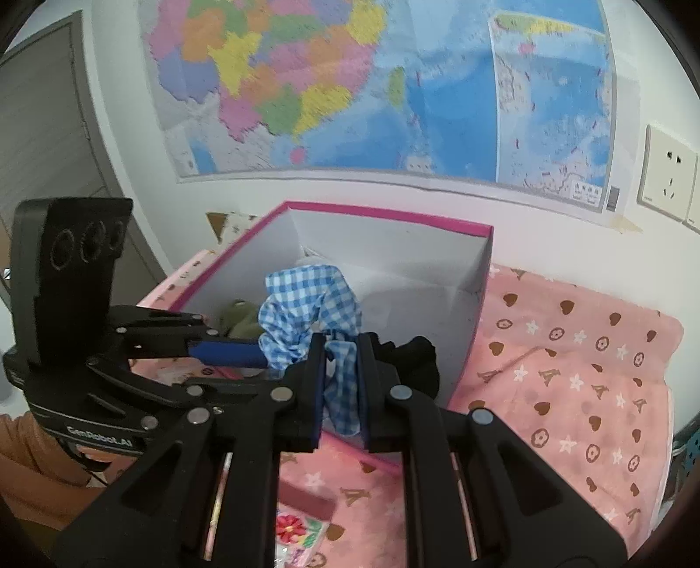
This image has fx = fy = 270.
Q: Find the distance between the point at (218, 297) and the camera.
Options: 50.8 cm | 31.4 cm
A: 31.4 cm
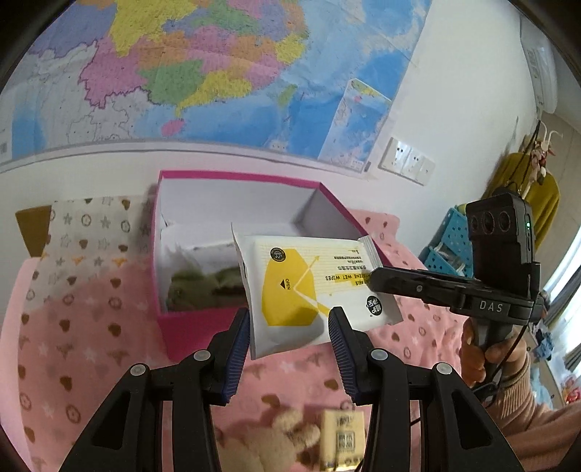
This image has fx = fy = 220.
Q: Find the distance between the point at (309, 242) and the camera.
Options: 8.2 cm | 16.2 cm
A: 16.2 cm
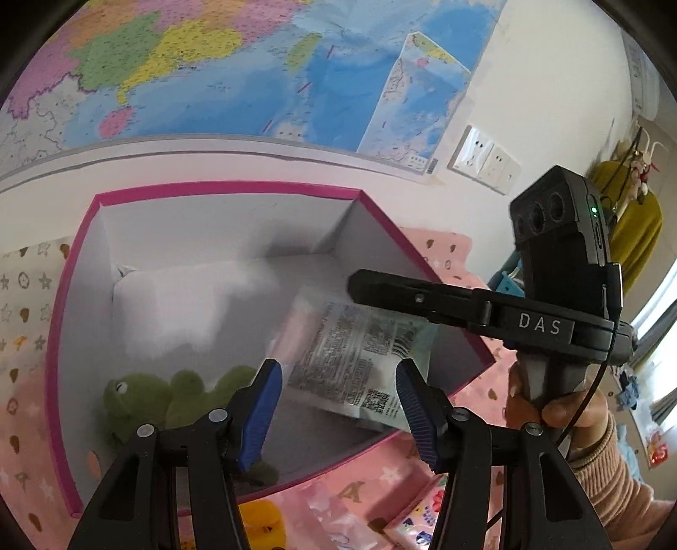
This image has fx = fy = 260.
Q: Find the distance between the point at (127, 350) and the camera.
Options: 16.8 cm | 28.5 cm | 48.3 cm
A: 16.8 cm
